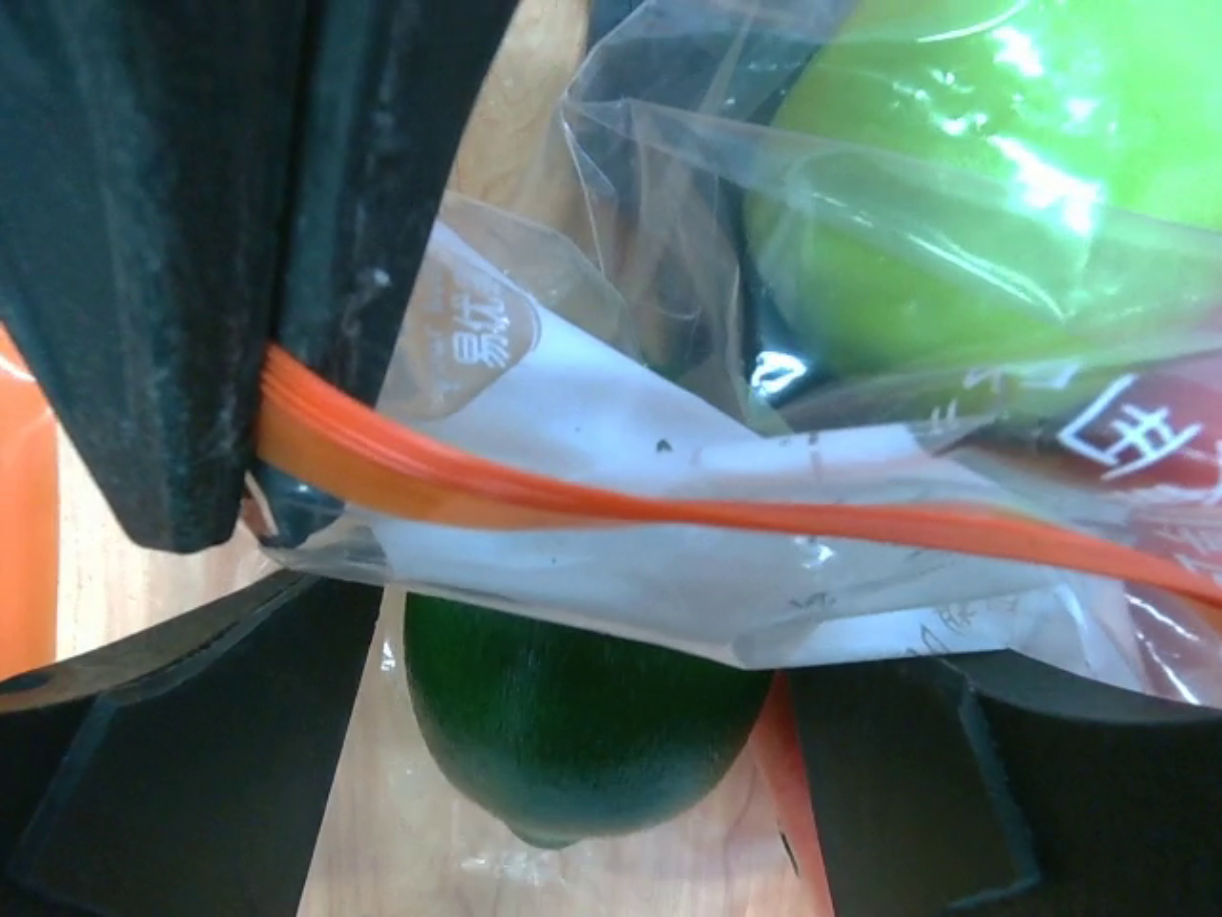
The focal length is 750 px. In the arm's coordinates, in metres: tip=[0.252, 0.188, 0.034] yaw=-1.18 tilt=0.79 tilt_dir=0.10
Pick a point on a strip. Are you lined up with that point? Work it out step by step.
Strip: at (762, 512)
Where the gripper would land, going straight down: (573, 551)
Offset right in the image ≈ 0.000 m
Offset up in the image ≈ 0.024 m
Image right, in the arm's axes = (cos(yaw), sin(yaw)) = (cos(-1.18), sin(-1.18)) = (0.381, -0.925)
Image up, in the arm's axes = (-sin(yaw), cos(yaw)) = (0.925, 0.381)
Move = offset right * image right + offset up * image up = 0.000 * (0.381, -0.925) + 0.024 * (0.925, 0.381) = (0.022, 0.009) m
New position = tip + move = (0.252, 0.188) + (0.022, 0.009) = (0.274, 0.197) m
Distance to move = sqrt(0.022^2 + 0.009^2) = 0.024 m
Lined up (within 0.02 m)? 0.024 >= 0.02, so no
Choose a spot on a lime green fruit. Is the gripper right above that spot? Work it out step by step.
Lime green fruit: at (993, 170)
Where the gripper would land, going straight down: (573, 551)
Offset right in the image ≈ 0.052 m
Offset up in the image ≈ 0.066 m
Image right, in the arm's axes = (cos(yaw), sin(yaw)) = (cos(-1.18), sin(-1.18)) = (0.381, -0.925)
Image up, in the arm's axes = (-sin(yaw), cos(yaw)) = (0.925, 0.381)
Move = offset right * image right + offset up * image up = 0.052 * (0.381, -0.925) + 0.066 * (0.925, 0.381) = (0.081, -0.023) m
New position = tip + move = (0.252, 0.188) + (0.081, -0.023) = (0.333, 0.165) m
Distance to move = sqrt(0.081^2 + (-0.023)^2) = 0.084 m
Lined up (within 0.02 m)? 0.084 >= 0.02, so no
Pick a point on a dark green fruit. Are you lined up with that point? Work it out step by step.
Dark green fruit: at (575, 717)
Where the gripper would land, going straight down: (573, 551)
Offset right in the image ≈ -0.010 m
Offset up in the image ≈ -0.013 m
Image right, in the arm's axes = (cos(yaw), sin(yaw)) = (cos(-1.18), sin(-1.18)) = (0.381, -0.925)
Image up, in the arm's axes = (-sin(yaw), cos(yaw)) = (0.925, 0.381)
Move = offset right * image right + offset up * image up = -0.010 * (0.381, -0.925) + (-0.013) * (0.925, 0.381) = (-0.016, 0.004) m
New position = tip + move = (0.252, 0.188) + (-0.016, 0.004) = (0.236, 0.192) m
Distance to move = sqrt((-0.016)^2 + 0.004^2) = 0.016 m
Lined up (within 0.02 m)? 0.016 < 0.02, so yes
